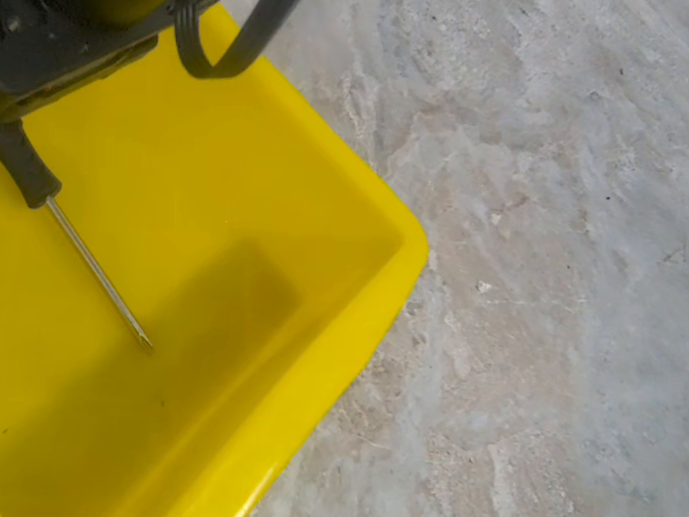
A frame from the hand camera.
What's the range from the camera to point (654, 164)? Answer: 19.3 inches
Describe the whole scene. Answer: A bright yellow tray with a rounded corner fills the left side, with a dark shadow across its inside. A tool with a dark handle and thin metal shaft is at the left, below black gripper parts in the top-left corner. The right side is a bare, mottled grey and beige stone-like surface.
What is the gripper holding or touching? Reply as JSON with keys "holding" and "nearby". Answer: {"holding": "unclear", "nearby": "dark-handled tool with a thin metal shaft"}
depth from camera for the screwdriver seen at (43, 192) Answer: 9.6 inches
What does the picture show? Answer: A dark-handled screwdriver-like tool is over a yellow tray on a mottled grey surface, with black gripper parts at the top left.
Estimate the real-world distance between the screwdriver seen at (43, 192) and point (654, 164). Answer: 15.3 inches
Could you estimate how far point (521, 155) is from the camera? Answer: 16.9 inches
